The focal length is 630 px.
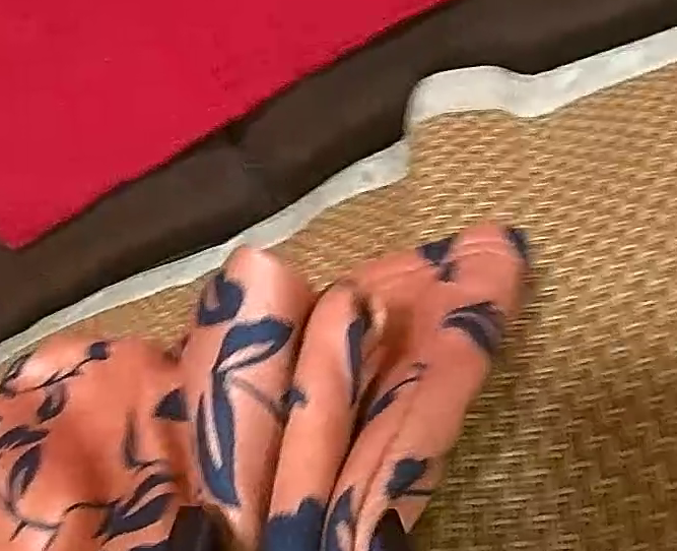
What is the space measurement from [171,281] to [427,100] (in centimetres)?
21.5

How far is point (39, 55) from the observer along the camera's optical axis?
17.31 inches

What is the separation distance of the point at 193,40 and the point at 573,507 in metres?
0.374

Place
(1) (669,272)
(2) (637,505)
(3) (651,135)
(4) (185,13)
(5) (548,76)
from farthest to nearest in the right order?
(4) (185,13) → (5) (548,76) → (3) (651,135) → (1) (669,272) → (2) (637,505)

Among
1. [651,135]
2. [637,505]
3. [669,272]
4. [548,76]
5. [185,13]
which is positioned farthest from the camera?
[185,13]

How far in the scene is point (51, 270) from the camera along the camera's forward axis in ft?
1.664

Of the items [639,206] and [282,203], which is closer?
[639,206]

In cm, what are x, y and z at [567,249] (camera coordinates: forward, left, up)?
(22.9, -8.8, 1.2)

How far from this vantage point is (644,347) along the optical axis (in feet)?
0.604

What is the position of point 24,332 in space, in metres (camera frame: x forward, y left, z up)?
(0.522, 0.288, -0.048)

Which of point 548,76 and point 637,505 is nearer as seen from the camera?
point 637,505

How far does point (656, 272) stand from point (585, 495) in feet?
0.278

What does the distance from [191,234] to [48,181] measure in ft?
0.440

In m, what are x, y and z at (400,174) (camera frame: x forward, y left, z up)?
(0.357, -0.036, 0.058)

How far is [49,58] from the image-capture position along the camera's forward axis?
43.9 cm

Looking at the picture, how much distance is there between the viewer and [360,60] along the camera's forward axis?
389 millimetres

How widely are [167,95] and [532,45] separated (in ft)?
0.820

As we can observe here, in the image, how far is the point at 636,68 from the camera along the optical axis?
11.46 inches

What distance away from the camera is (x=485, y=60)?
1.211 ft

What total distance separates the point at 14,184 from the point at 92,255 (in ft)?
0.316

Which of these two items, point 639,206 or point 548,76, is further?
point 548,76

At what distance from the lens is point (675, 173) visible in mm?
228

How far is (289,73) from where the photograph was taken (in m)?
0.399
